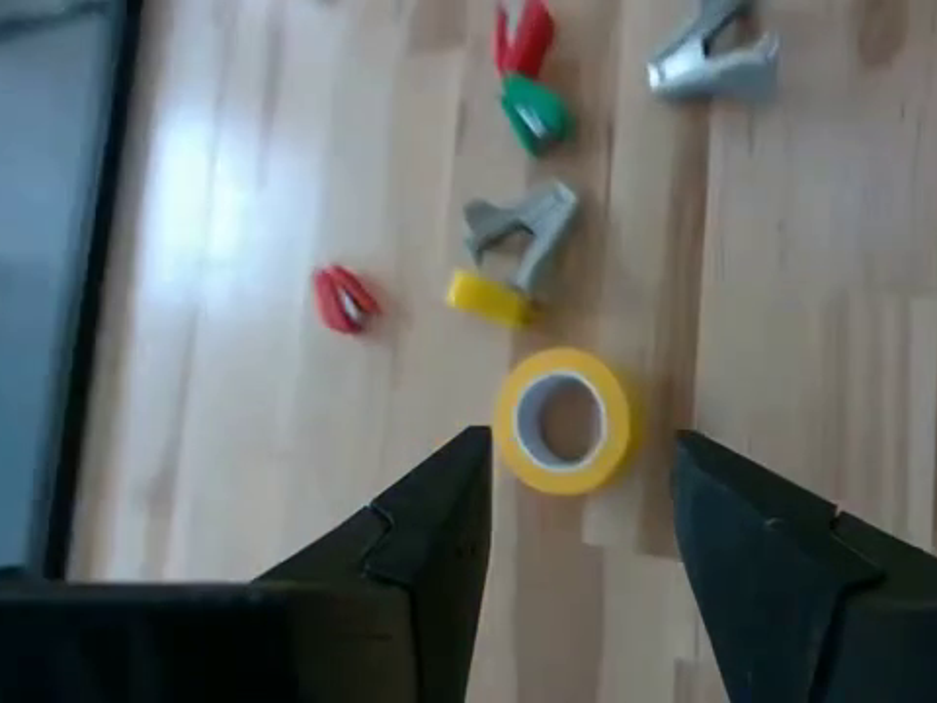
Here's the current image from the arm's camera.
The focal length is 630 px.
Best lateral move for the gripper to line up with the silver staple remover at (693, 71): right.
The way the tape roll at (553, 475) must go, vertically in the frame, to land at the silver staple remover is up.
